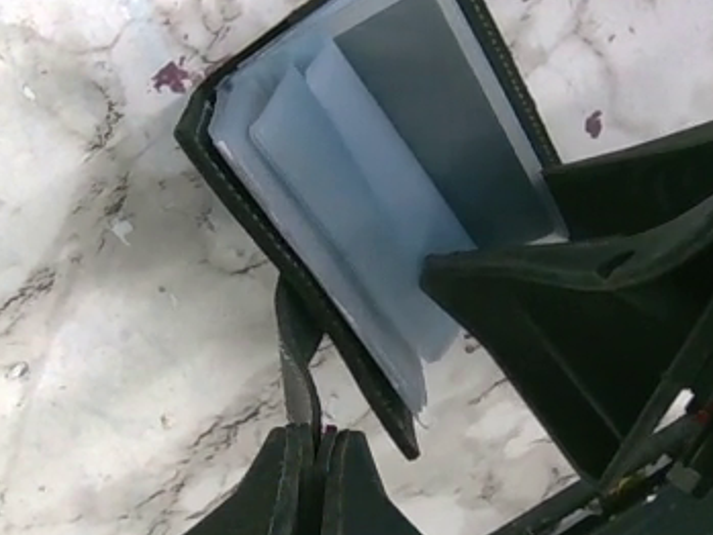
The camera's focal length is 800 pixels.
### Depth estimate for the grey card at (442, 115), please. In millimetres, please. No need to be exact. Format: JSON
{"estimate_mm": 239}

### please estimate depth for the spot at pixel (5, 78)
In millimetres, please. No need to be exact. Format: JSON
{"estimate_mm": 221}

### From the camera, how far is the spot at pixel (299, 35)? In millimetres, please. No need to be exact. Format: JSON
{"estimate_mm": 234}

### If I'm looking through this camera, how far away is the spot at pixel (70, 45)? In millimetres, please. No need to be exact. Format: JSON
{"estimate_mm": 226}

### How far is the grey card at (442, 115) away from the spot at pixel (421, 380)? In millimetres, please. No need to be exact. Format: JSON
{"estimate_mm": 78}

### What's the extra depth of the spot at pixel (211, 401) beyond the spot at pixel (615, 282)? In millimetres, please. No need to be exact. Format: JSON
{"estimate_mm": 102}

